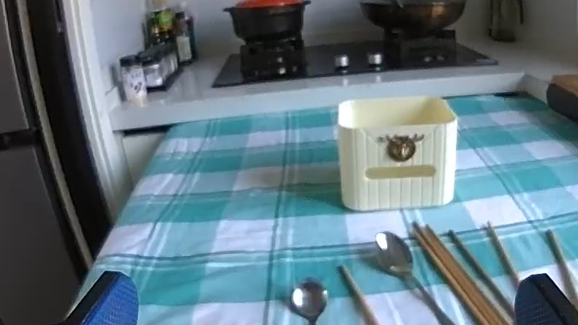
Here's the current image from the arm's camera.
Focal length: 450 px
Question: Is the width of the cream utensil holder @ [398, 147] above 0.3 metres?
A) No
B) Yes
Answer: A)

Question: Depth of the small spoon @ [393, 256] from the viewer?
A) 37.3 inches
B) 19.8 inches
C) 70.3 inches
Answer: B)

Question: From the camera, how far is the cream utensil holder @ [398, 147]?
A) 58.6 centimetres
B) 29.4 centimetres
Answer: A)

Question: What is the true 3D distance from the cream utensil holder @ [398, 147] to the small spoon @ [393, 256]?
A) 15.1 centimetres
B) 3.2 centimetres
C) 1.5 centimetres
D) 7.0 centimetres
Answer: A)

